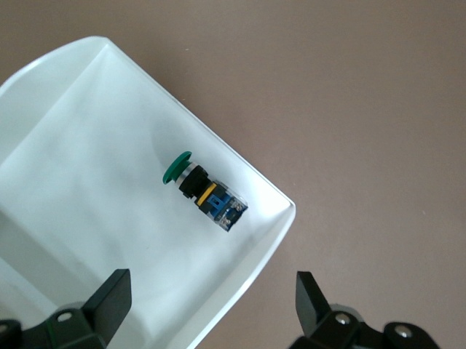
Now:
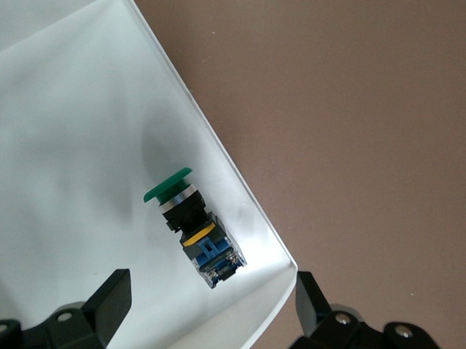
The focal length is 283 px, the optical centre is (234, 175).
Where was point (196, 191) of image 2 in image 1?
[198, 165]
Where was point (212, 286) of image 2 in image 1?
[227, 230]
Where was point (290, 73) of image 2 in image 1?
[256, 58]
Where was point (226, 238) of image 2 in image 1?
[226, 191]
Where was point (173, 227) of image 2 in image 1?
[188, 195]
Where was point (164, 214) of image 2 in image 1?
[179, 188]
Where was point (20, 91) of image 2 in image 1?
[65, 135]
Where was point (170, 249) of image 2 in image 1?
[195, 215]
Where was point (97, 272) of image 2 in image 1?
[149, 246]
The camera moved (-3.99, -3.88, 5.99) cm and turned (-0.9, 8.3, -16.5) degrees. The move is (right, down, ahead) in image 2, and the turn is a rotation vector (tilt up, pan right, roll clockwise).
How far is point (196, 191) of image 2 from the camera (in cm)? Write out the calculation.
Same point in image 1: (198, 165)
Lens distortion: small
Without the rotation = (198, 165) rotated by (0.9, -8.3, 16.5) degrees = (161, 144)
Shift in y = 144 − 191 = -47 px
Pixels from centre = 144 − 175 = -31 px
Depth = (focal length × move down − pixels from centre × move ahead) ÷ shift = (283 × (-3.88) − (-31) × 5.99) ÷ (-47) = (-1098.04 − (-185.69)) ÷ (-47) = -912.35 ÷ (-47) = 19.4 cm
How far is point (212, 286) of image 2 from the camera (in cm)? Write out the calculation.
Same point in image 1: (227, 230)
Lens distortion: small
Without the rotation = (227, 230) rotated by (0.9, -8.3, 16.5) degrees = (171, 216)
Shift in y = 216 − 286 = -70 px
Pixels from centre = 216 − 175 = 41 px
Depth = (focal length × move down − pixels from centre × move ahead) ÷ shift = (283 × (-3.88) − 41 × 5.99) ÷ (-70) = (-1098.04 − 245.59) ÷ (-70) = -1343.63 ÷ (-70) = 19.2 cm
